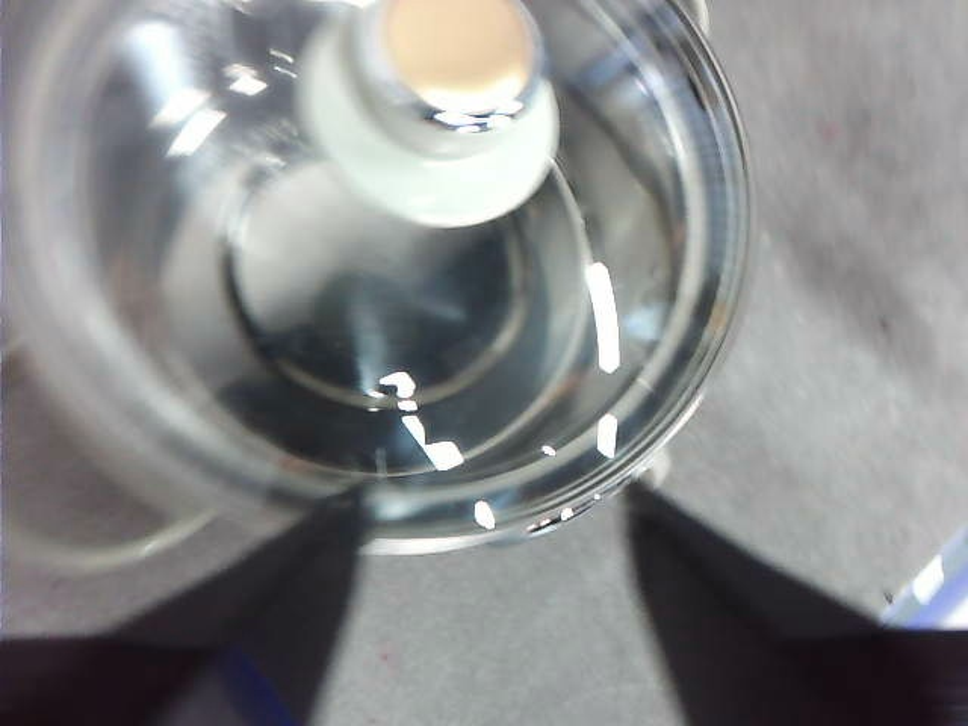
Q1. fingertips to the lid seen at (409,250), full move in tool frame pls
[inches] Reply in plain English.
A1. The move that takes the tool tip to the lid seen at (409,250), in its own frame, is 1.8 inches to the left, 0.1 inches up and 9.6 inches forward.

